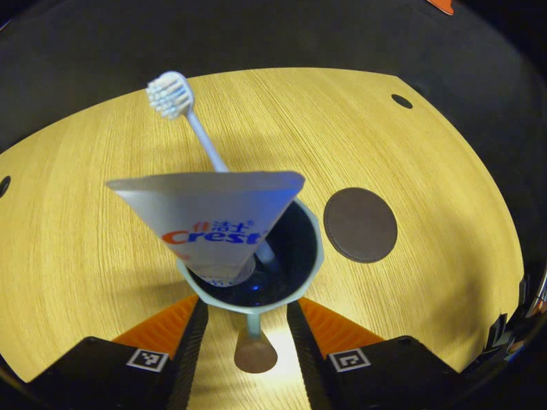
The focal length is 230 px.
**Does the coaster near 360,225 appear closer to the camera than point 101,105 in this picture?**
yes

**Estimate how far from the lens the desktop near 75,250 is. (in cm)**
18.7

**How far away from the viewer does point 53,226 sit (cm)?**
19.3

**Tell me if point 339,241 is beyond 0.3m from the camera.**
no

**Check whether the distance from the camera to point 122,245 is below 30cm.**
yes

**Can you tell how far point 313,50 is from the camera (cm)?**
37.0

